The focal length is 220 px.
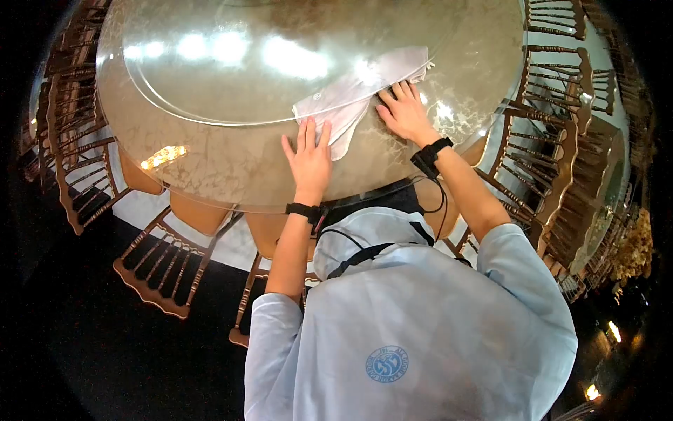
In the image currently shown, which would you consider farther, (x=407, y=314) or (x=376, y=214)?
(x=376, y=214)

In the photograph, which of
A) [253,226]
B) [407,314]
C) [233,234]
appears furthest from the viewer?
[233,234]

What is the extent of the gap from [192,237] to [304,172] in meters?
1.17

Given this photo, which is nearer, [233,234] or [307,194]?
[307,194]

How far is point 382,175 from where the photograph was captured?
526 mm

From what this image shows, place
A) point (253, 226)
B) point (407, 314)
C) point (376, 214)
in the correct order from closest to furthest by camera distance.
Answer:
point (407, 314), point (376, 214), point (253, 226)

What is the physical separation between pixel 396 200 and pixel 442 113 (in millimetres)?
271

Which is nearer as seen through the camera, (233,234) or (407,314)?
(407,314)

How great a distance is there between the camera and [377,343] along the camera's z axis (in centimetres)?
21.0

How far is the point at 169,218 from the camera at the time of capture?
1159 millimetres

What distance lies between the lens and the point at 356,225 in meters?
0.50

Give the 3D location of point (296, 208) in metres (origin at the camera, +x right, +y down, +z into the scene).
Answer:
(-0.082, 0.012, 0.414)

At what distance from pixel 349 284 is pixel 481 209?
24.0 cm

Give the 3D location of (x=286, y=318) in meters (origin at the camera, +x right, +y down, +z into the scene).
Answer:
(-0.078, 0.174, 0.284)

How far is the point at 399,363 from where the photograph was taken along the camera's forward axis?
0.580ft

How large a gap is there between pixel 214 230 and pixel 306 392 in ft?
3.06

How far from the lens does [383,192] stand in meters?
0.59

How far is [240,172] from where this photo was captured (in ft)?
1.63

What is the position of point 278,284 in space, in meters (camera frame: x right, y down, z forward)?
(-0.101, 0.139, 0.336)

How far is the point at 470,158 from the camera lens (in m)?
0.83

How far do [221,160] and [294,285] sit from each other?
1.168ft

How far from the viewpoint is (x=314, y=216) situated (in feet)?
1.40

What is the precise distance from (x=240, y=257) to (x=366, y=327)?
4.523 ft
